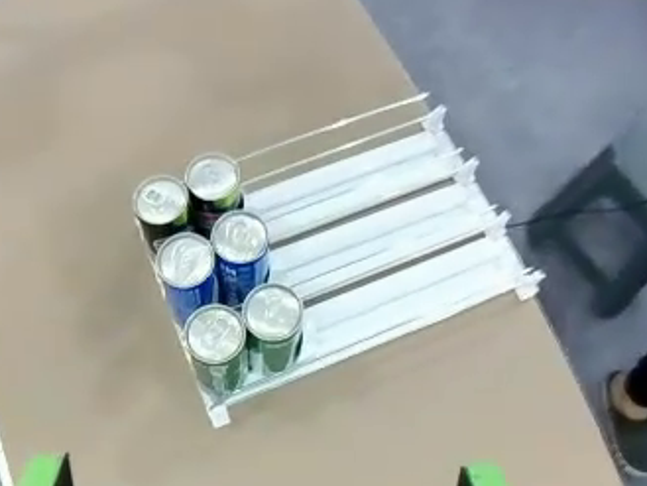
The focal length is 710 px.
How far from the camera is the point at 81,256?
0.76 m

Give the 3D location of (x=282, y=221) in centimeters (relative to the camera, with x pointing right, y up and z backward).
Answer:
(-4.5, 2.4, -78.3)

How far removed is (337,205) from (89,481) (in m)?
0.40

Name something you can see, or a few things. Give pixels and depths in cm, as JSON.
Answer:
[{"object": "dispenser", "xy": [400, 231], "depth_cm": 78.9}]

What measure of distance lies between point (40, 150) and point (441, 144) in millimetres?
485

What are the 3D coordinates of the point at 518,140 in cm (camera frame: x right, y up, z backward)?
(55.2, 29.0, -194.4)

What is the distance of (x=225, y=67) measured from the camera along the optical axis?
876mm

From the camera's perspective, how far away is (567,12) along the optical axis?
2157 mm

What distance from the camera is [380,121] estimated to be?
0.86 m

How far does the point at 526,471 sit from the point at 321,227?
0.34 metres

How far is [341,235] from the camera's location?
2.567 feet

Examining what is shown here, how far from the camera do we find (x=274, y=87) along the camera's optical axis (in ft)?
2.85

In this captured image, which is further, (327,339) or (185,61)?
(185,61)

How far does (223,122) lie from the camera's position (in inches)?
33.14

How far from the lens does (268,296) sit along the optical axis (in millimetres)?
602

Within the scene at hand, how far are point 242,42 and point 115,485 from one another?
1.858 ft

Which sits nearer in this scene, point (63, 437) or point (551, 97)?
point (63, 437)
